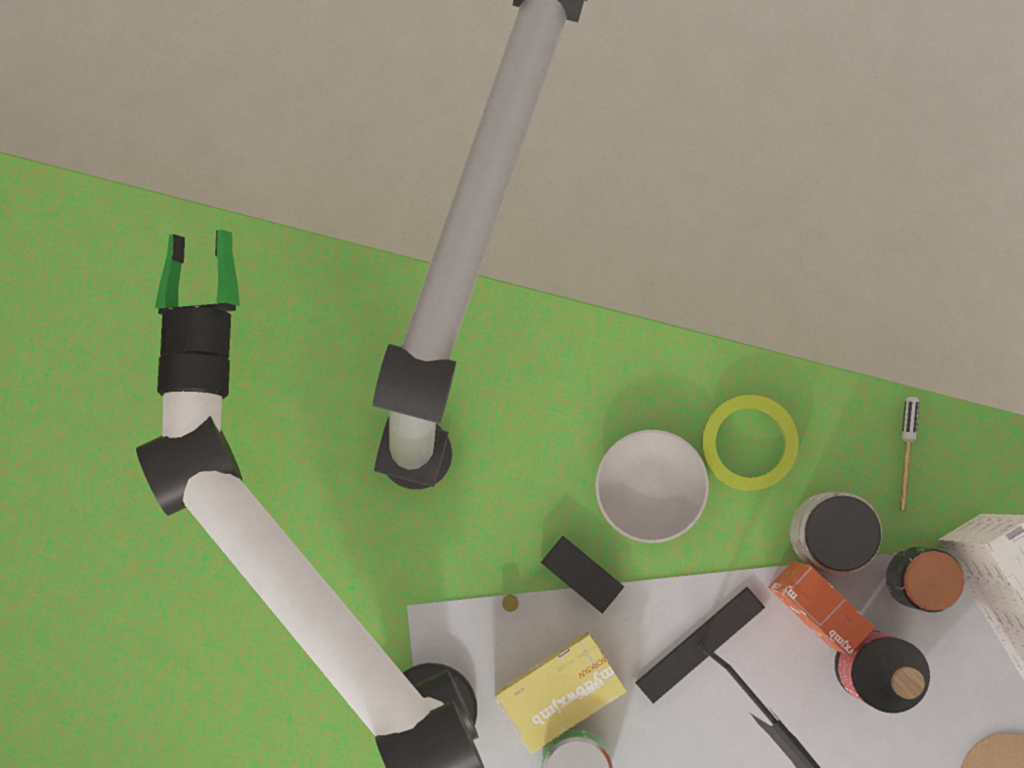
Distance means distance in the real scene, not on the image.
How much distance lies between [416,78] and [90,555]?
942 millimetres

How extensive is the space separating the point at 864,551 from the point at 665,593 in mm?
244

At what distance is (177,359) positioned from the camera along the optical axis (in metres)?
2.750

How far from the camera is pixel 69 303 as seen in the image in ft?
9.785

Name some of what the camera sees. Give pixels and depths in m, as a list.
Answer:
- jar (836,532): 2.835 m
- box (559,692): 2.886 m

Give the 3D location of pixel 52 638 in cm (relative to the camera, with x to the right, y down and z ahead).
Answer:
(-49.8, 27.6, 296.7)

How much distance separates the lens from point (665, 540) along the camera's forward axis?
293.8 centimetres

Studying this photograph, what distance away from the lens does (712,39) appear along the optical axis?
362.7 cm

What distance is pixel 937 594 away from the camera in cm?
282.4

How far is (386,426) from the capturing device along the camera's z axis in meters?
2.803

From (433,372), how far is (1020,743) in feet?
2.867

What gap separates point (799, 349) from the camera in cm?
361.0

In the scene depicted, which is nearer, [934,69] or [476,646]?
[476,646]

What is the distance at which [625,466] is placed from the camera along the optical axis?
9.739 ft

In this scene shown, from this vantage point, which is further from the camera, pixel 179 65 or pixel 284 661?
pixel 179 65

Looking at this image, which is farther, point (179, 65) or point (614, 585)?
point (179, 65)

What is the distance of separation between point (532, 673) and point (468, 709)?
89 mm

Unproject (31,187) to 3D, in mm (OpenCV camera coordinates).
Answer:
(-525, -215, 2988)
